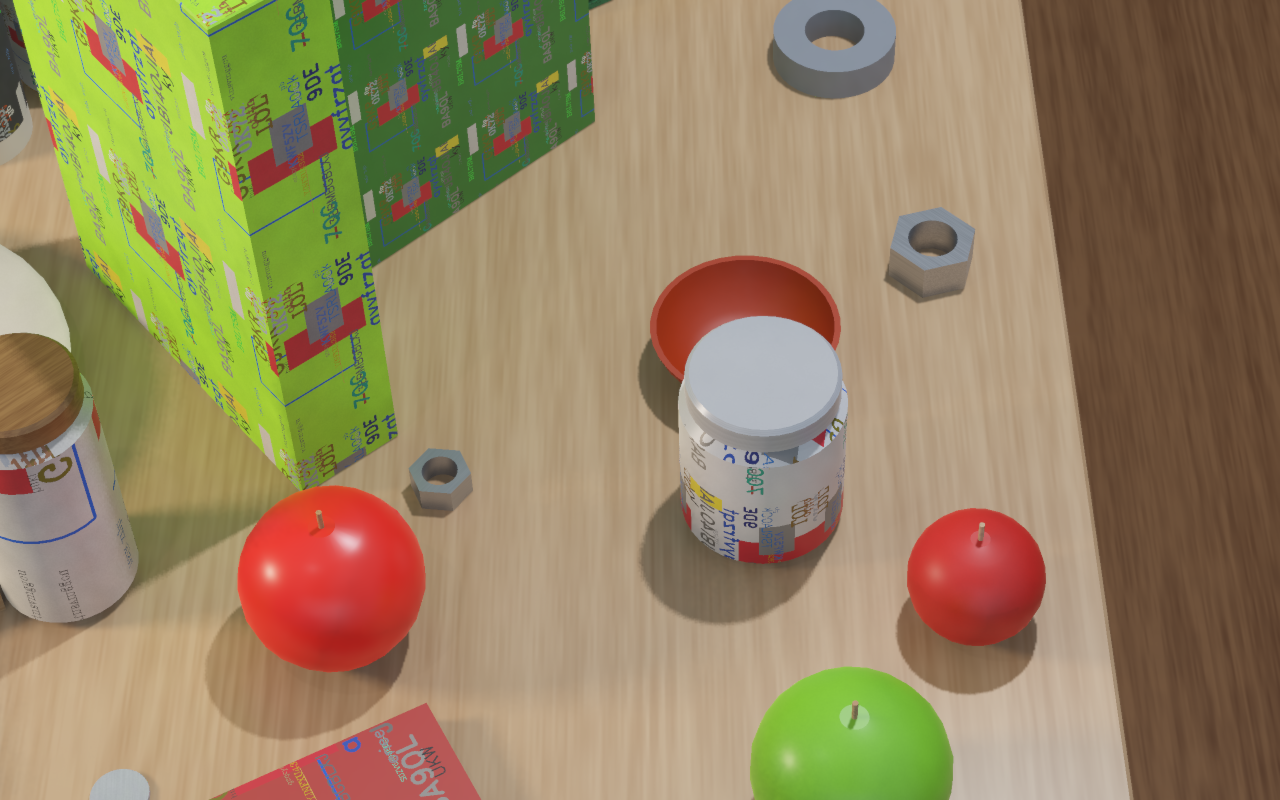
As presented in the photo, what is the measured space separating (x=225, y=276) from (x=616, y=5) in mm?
376

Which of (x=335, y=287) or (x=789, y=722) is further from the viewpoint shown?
(x=335, y=287)

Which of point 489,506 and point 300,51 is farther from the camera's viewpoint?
point 489,506

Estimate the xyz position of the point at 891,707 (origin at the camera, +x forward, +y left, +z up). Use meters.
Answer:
(1.072, -0.102, -0.125)

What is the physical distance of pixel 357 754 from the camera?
1141 mm

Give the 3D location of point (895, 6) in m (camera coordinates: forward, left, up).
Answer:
(1.452, -0.140, 0.216)

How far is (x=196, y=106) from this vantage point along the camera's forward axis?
107.8cm

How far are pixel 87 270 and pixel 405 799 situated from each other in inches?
14.48

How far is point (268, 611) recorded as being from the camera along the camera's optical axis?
113.6cm

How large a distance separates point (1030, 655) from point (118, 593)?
412mm

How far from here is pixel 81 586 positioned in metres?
1.180

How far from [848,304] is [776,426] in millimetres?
188

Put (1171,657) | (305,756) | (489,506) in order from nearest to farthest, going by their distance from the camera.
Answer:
(305,756)
(489,506)
(1171,657)

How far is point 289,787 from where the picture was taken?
1131 millimetres

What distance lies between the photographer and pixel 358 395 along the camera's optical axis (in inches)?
48.29

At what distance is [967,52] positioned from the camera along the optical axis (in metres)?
1.427

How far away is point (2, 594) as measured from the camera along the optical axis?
121.4 cm
